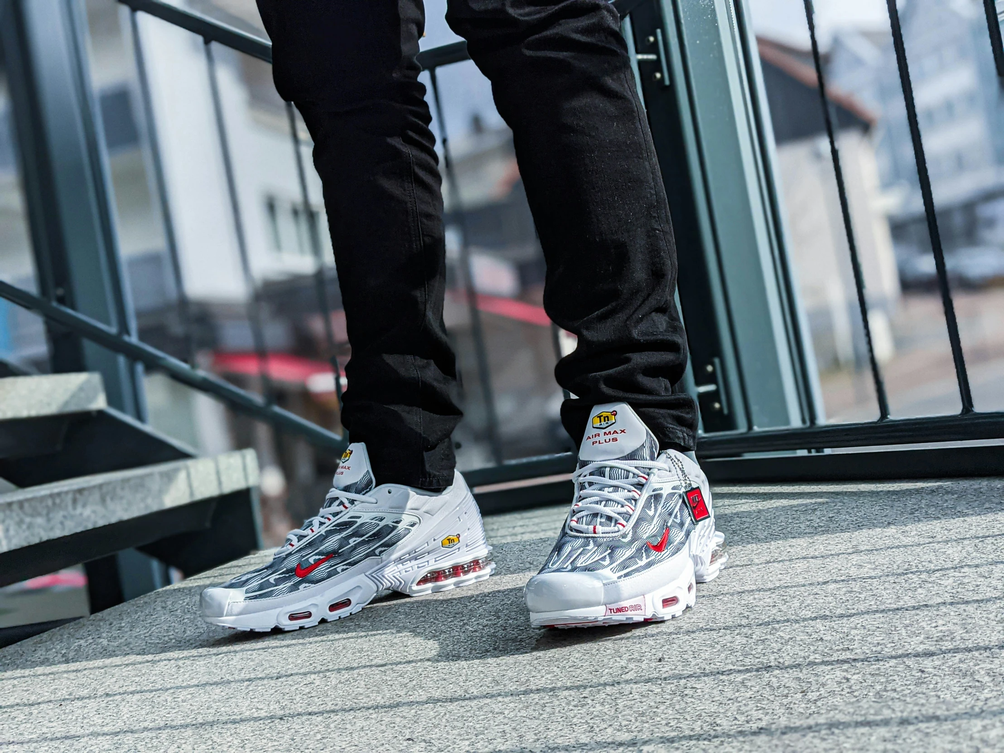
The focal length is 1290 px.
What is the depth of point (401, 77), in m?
1.253
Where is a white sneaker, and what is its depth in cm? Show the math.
Pixel: (359, 553)
Edge pixels: (203, 611), (478, 511)
Apparent size = sqrt((478 - 203)^2 + (611 - 511)^2) = 293 px
Physical size ≈ 28.0 cm
Depth = focal length * physical size / apparent size = 1290 * 28.0 / 293 = 123.3 cm
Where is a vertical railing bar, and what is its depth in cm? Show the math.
Pixel: (468, 282)
Edge pixels: (432, 68), (498, 463)
Apparent size = sqrt((498 - 432)^2 + (463 - 68)^2) = 400 px
Physical size ≈ 56.3 cm
Depth = focal length * physical size / apparent size = 1290 * 56.3 / 400 = 181.6 cm
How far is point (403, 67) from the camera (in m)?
1.253
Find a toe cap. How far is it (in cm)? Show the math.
Pixel: (563, 591)
Edge pixels: (523, 593), (602, 588)
Apparent size = sqrt((602 - 523)^2 + (593 - 588)^2) = 79 px
Physical size ≈ 6.4 cm
Depth = focal length * physical size / apparent size = 1290 * 6.4 / 79 = 104.5 cm
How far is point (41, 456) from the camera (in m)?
1.696
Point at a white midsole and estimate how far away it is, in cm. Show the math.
Pixel: (378, 576)
Edge pixels: (209, 623), (484, 536)
Apparent size = sqrt((484 - 209)^2 + (623 - 536)^2) = 288 px
Physical size ≈ 27.7 cm
Depth = focal length * physical size / apparent size = 1290 * 27.7 / 288 = 124.1 cm
